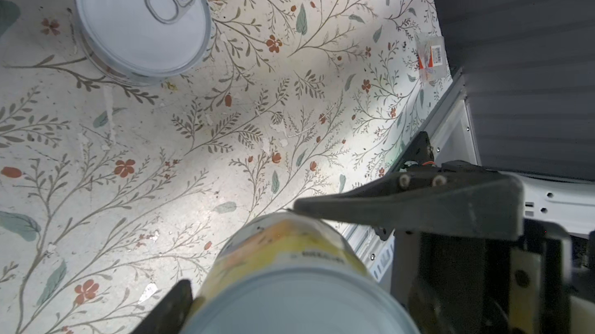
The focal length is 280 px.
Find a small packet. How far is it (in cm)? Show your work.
Pixel: (431, 48)
Endpoints: (429, 35), (435, 80)
Apparent span = √((435 − 429)² + (80 − 35)²) = 45 px
Physical span ≈ 7.5 cm
Depth = focal length × physical span ÷ apparent span = 280 × 7.5 ÷ 45 = 46.7 cm
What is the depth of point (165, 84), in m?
0.23
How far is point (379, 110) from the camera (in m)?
0.42
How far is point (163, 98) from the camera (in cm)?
23.3
